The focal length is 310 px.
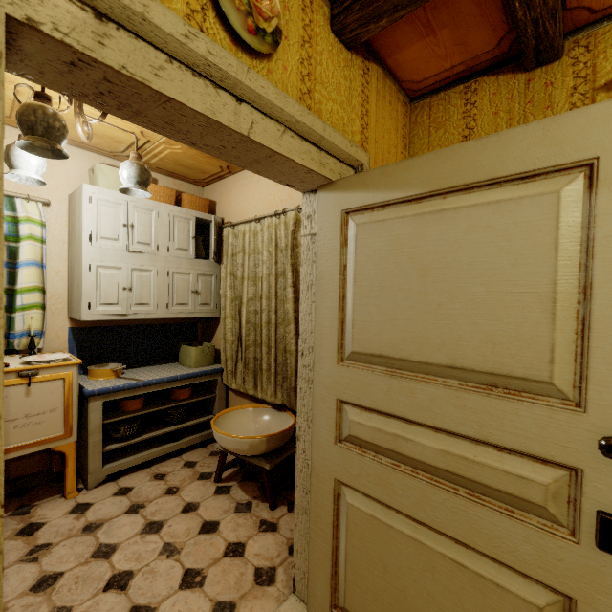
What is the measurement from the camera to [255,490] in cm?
251

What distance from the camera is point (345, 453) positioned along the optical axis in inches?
53.2

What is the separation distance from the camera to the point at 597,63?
1442 mm

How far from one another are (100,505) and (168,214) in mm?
2494

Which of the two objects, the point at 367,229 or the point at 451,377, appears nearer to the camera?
the point at 451,377

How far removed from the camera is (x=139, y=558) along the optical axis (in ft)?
6.01

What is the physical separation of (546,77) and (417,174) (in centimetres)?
114

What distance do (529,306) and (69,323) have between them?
3.44 meters

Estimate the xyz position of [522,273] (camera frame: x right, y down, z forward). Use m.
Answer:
(0.66, -0.10, 0.93)

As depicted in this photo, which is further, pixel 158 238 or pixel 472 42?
pixel 158 238

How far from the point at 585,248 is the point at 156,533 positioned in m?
2.71

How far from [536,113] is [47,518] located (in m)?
3.94

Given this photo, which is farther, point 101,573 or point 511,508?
point 101,573

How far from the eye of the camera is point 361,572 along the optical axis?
130cm

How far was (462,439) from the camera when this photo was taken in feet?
3.47

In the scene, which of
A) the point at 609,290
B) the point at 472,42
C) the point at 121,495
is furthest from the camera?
the point at 121,495

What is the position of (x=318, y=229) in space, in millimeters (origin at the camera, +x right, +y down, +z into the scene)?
(61, -361, 1452)

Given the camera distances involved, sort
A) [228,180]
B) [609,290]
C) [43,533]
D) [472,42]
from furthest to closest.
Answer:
[228,180]
[43,533]
[472,42]
[609,290]

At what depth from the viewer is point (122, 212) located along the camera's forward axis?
8.84 ft

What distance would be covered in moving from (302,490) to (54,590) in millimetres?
1440

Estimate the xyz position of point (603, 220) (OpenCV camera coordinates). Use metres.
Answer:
(0.79, -0.23, 0.81)

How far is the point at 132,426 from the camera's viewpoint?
279cm

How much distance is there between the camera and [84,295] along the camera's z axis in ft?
8.25
